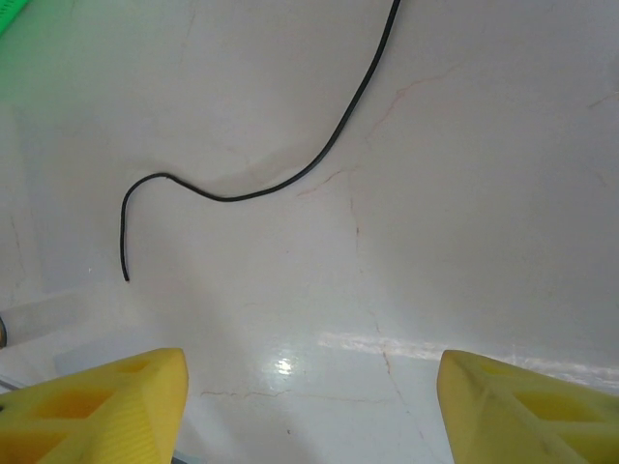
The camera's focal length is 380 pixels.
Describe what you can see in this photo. A thin black cord or wire lies in a curve across a glossy, pale surface with faint reddish-brown veins or cracks. Two yellow gripper fingers reach in from the bottom corners. Something bright green shows at the top left corner, and light reflects off the surface near the bottom.
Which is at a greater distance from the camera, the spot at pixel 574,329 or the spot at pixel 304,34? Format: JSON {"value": "spot at pixel 304,34"}
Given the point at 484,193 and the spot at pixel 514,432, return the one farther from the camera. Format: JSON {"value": "point at 484,193"}
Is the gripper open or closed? It is open.
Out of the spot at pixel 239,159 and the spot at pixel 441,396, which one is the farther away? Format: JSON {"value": "spot at pixel 239,159"}
